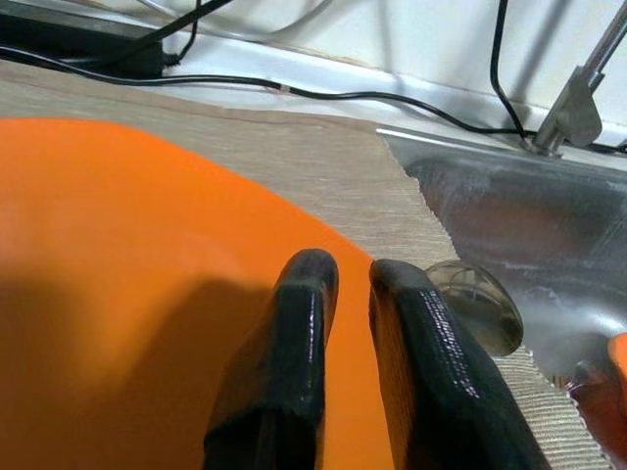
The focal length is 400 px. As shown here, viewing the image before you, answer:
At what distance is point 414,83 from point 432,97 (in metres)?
0.03

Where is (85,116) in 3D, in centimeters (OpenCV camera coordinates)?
(-14.3, -7.3, 24.7)

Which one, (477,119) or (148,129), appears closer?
(148,129)

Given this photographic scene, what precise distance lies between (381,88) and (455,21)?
0.10 meters

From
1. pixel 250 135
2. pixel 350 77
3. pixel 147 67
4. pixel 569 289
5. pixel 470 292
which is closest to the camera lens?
pixel 470 292

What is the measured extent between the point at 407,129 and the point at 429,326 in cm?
34.8

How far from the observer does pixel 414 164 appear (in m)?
0.35

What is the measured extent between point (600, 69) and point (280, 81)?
0.33 m

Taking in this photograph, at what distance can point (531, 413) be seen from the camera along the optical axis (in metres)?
0.14

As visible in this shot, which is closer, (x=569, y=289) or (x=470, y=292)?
(x=470, y=292)

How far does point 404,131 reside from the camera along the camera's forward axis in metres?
0.38

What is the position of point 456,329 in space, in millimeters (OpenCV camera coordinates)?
(24, 16, 67)

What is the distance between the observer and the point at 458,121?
1.480 feet

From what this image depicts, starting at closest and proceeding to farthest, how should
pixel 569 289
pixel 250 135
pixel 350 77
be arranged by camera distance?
pixel 250 135 < pixel 350 77 < pixel 569 289

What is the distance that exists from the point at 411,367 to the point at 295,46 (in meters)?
0.41

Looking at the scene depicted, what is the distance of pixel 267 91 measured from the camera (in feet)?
1.28

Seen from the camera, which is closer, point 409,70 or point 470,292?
point 470,292

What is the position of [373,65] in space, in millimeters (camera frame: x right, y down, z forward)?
(64, -184, 434)

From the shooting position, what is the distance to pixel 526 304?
1.596ft

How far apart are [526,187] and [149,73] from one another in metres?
0.38

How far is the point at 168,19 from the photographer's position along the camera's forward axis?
14.04 inches

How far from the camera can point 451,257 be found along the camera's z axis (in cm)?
20.9

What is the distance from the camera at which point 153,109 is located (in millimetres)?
282
